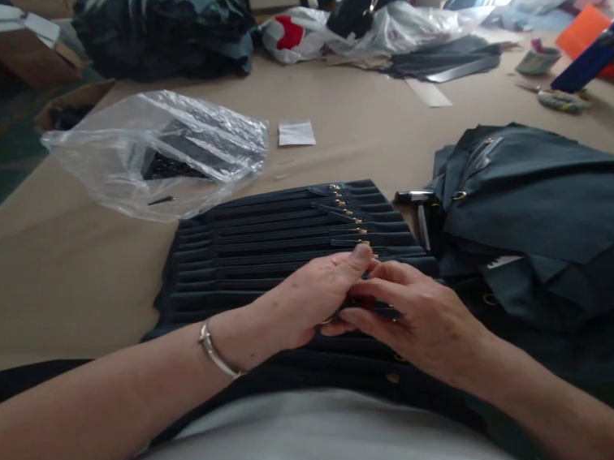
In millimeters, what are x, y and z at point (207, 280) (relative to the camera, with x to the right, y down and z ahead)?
(-115, 77, 306)

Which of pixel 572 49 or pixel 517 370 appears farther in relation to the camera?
pixel 572 49

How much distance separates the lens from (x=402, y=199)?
1.345 ft

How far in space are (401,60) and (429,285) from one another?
87.1 centimetres

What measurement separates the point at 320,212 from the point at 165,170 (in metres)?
0.33

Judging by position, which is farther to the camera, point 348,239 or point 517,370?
point 348,239

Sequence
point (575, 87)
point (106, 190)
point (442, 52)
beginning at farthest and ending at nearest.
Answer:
point (442, 52) > point (575, 87) > point (106, 190)

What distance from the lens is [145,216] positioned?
1.312 feet

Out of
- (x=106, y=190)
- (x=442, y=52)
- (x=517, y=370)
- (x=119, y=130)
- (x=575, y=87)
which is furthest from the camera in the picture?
(x=442, y=52)

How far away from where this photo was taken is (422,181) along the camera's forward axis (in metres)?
0.45

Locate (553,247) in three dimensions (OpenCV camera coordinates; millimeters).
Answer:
(269, 25, 276)

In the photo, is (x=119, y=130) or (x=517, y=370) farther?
(x=119, y=130)

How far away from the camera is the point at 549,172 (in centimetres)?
34.3

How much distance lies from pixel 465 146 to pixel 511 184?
16.2 cm

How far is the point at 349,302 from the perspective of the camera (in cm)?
23.9

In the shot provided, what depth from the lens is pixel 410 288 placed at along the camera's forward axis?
0.20 m

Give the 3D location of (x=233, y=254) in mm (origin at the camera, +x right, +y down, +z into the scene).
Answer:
(-92, 41, 328)

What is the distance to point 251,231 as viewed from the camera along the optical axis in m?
0.35

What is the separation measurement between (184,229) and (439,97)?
0.71m

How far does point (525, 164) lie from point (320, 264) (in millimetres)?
376

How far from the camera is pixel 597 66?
1.839ft

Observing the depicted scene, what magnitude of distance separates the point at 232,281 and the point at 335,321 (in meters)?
0.14

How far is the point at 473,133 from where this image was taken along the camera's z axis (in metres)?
0.45
